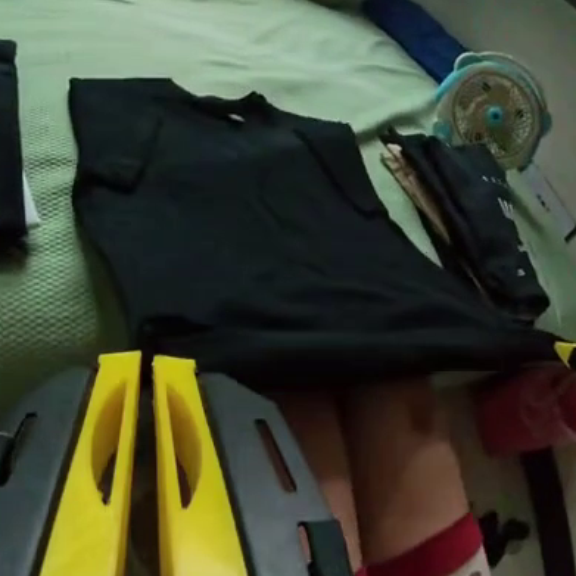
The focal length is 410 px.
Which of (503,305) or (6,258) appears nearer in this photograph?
(6,258)

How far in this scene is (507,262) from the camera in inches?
26.95

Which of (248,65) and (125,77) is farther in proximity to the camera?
(248,65)

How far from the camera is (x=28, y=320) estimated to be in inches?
13.67

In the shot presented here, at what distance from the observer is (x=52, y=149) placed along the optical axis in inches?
17.90

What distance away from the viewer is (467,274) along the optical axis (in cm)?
69.0

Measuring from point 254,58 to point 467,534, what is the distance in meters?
0.95

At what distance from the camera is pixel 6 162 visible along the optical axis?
1.260ft

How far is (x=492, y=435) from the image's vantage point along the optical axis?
123.0 cm

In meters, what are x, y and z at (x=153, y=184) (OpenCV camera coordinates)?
(-0.160, -0.134, 0.500)

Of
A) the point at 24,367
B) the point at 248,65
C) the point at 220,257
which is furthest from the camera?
the point at 248,65

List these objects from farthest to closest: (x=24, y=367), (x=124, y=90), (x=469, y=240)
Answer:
(x=469, y=240), (x=124, y=90), (x=24, y=367)

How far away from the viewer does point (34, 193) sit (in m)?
0.41

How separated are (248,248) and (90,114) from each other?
0.940 ft

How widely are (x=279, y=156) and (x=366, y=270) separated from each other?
0.712ft

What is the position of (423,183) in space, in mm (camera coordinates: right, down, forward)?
(252, -193, 761)

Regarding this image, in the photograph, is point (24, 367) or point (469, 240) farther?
point (469, 240)

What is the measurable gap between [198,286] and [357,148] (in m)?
0.47

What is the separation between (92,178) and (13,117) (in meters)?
0.13

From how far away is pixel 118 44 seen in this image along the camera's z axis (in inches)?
27.29

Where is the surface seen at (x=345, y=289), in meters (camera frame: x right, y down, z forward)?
(0.073, 0.000, 0.536)

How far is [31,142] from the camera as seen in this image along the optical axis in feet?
1.47

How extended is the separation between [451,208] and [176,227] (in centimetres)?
48.7
